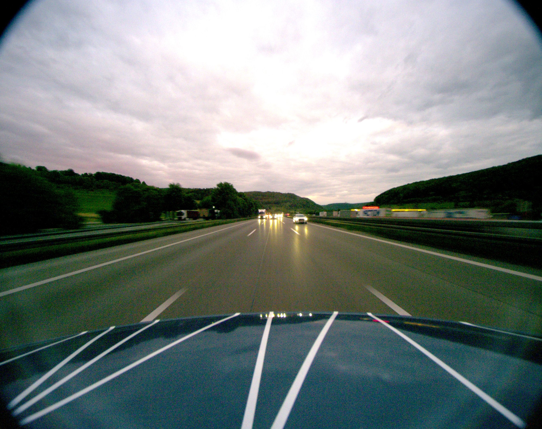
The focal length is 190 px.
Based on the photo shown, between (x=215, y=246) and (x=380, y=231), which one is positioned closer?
(x=215, y=246)

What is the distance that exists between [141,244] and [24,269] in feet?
17.8

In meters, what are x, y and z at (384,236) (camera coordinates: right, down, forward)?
(7.57, 1.35, 12.79)

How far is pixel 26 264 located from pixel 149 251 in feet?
12.9

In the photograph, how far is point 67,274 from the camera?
5.95 meters

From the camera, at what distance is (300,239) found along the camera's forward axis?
485 inches

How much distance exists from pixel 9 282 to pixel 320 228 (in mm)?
19083

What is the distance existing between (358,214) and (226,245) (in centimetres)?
6903

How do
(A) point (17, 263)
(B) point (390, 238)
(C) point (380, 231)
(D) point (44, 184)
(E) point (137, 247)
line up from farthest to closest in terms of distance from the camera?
(D) point (44, 184) > (C) point (380, 231) > (B) point (390, 238) > (E) point (137, 247) > (A) point (17, 263)

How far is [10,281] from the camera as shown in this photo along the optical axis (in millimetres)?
5378

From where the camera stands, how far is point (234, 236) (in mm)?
14971

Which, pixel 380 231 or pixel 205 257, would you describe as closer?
pixel 205 257

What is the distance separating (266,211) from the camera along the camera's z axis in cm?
7732

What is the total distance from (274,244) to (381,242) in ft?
19.3

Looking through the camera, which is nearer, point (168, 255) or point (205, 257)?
point (205, 257)

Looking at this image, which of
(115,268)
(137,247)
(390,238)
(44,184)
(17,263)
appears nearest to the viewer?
(115,268)

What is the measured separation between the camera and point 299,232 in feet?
53.7

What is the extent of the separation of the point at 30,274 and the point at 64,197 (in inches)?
1995

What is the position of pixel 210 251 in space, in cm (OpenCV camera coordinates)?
(-294, 164, 906)

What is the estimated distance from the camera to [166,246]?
36.6 feet

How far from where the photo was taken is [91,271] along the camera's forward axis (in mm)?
6150

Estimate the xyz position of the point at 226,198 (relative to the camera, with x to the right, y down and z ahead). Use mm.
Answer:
(-13594, -5323, 57006)

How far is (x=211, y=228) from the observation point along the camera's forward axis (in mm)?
24269
